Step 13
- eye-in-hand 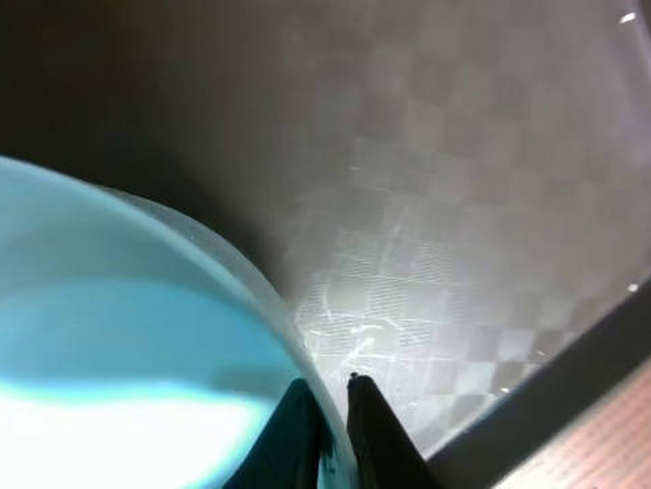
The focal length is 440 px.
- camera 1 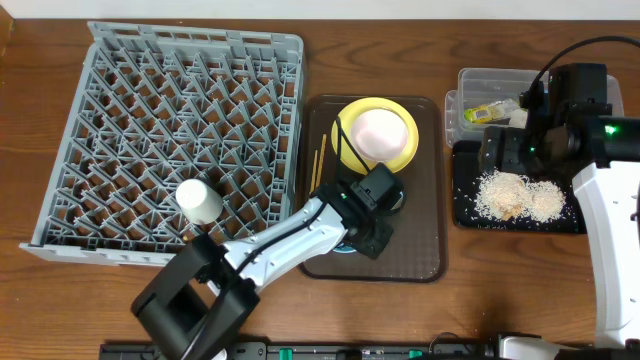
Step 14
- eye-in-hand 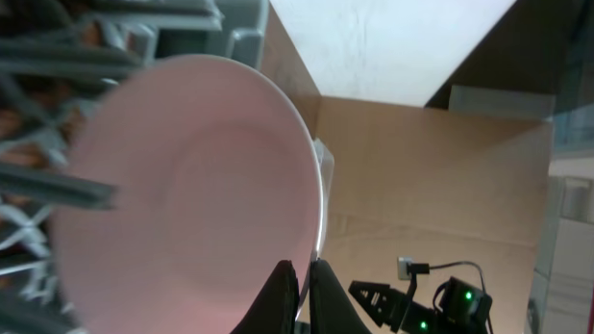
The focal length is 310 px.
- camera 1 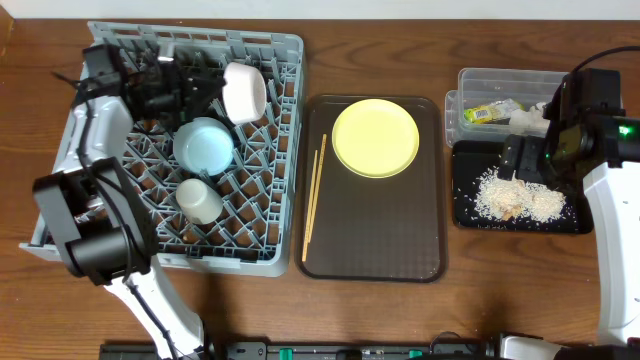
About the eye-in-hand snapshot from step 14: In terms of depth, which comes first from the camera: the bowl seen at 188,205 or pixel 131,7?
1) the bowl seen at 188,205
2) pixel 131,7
1)
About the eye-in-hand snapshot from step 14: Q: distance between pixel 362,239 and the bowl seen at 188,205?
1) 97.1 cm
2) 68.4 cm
1)
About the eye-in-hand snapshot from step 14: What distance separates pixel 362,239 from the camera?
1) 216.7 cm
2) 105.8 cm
2)
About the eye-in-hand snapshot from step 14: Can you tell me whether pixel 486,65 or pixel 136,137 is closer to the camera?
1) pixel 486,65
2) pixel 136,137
2)
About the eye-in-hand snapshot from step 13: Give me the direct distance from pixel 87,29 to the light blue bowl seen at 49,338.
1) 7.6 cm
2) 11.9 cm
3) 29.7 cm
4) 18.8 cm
1)
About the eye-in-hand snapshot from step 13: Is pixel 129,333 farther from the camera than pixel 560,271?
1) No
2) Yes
1)
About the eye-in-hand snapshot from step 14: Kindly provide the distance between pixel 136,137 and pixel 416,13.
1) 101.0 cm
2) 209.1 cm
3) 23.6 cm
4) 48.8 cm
4)
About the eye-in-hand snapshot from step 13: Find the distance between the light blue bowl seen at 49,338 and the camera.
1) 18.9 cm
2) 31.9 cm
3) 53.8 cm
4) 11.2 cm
4)
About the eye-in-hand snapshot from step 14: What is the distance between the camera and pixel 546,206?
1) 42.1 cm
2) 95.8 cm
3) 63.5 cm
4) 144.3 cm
2)
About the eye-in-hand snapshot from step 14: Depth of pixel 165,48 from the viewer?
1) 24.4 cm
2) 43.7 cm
1)
